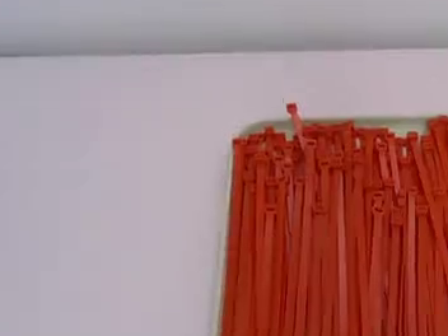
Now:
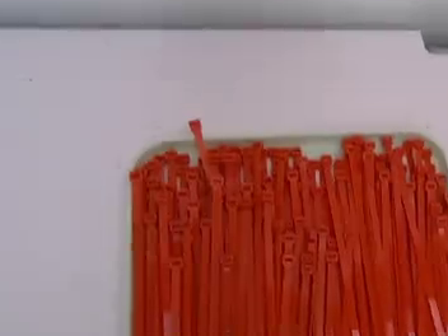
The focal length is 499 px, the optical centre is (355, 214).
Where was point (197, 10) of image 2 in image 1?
[296, 38]
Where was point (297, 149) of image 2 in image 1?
[384, 129]
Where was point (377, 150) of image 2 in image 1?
out of view
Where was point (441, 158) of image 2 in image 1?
out of view
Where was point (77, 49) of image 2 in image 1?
[196, 65]
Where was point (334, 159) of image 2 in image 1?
[420, 135]
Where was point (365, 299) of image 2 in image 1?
out of view
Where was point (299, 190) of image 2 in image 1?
[387, 158]
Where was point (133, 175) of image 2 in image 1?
[235, 141]
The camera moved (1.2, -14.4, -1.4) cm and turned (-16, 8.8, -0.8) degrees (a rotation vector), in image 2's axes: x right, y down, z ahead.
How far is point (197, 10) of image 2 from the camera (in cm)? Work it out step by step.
Same point in image 1: (296, 38)
Lens distortion: small
Corrected for the turn = (296, 38) rotated by (16, -8.8, 0.8) degrees = (203, -153)
Parallax in y = -153 − 10 = -163 px
Pixels from centre = -153 − 214 = -367 px
Depth = (focal length × move down − pixels from centre × move ahead) ÷ parallax = (499 × (-14.4) − (-367) × (-1.4)) ÷ (-163) = (-7185.6 − 513.8) ÷ (-163) = -7699.4 ÷ (-163) = 47.2 cm
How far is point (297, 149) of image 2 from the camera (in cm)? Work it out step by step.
Same point in image 1: (384, 129)
Lens distortion: small
Corrected for the turn = (384, 129) rotated by (16, -8.8, 0.8) degrees = (308, -27)
Parallax in y = -27 − 149 = -176 px
Pixels from centre = -27 − 214 = -241 px
Depth = (focal length × move down − pixels from centre × move ahead) ÷ parallax = (499 × (-14.4) − (-241) × (-1.4)) ÷ (-176) = (-7185.6 − 337.4) ÷ (-176) = -7523 ÷ (-176) = 42.7 cm
